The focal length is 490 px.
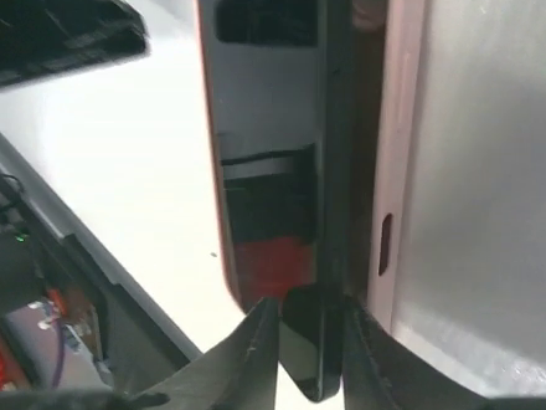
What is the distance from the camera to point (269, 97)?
12.2cm

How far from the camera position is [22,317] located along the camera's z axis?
1.922 feet

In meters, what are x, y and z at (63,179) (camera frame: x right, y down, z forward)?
(-0.136, -0.016, 0.330)

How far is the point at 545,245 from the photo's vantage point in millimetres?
105

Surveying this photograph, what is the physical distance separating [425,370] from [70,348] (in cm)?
44.4

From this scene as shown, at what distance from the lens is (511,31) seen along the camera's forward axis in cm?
9.9

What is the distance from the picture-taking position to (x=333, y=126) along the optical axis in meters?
0.112

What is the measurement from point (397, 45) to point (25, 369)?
68.4 centimetres

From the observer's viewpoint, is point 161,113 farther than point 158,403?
Yes

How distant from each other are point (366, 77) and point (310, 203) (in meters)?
0.033

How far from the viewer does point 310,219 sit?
12.4cm

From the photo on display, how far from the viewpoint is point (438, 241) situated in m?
0.126

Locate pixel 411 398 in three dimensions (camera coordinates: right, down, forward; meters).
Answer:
(0.021, 0.029, 0.069)

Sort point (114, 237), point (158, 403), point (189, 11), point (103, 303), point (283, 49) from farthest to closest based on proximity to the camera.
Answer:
point (103, 303)
point (114, 237)
point (189, 11)
point (283, 49)
point (158, 403)

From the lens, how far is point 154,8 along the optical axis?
0.629 ft

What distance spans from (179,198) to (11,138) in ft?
0.751

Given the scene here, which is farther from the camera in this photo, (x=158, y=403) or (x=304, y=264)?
(x=304, y=264)
